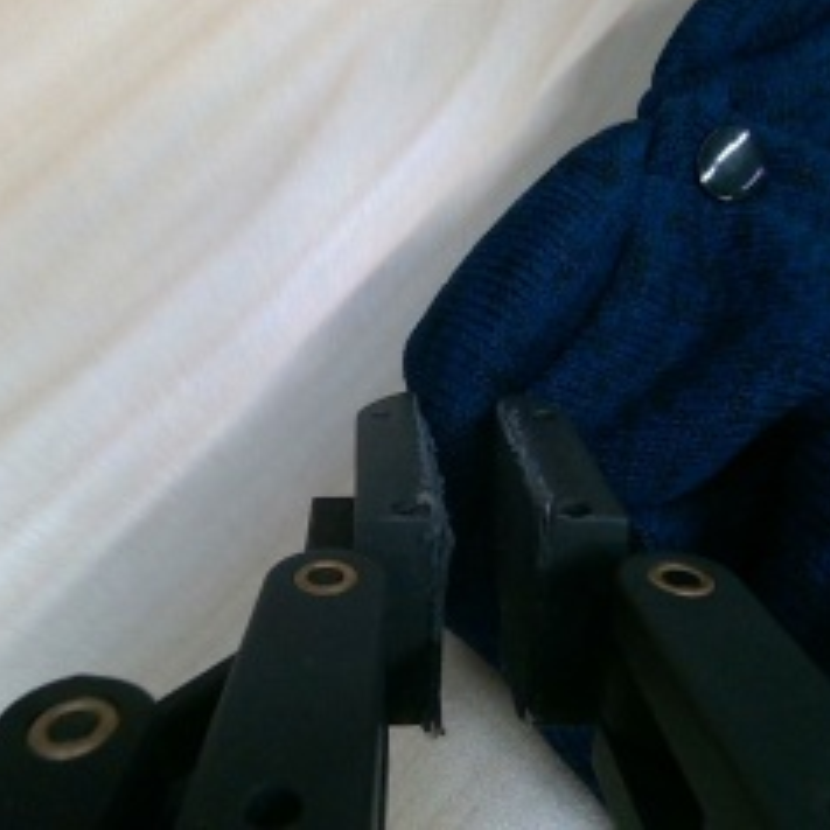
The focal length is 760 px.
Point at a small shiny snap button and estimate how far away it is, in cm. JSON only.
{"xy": [730, 159], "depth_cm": 11.3}
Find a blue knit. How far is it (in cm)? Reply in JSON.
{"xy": [772, 390], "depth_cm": 10.4}
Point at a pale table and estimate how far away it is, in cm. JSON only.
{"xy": [1, 306], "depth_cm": 14.3}
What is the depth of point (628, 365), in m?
0.107
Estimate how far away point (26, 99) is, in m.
0.155
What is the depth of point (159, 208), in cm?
15.1
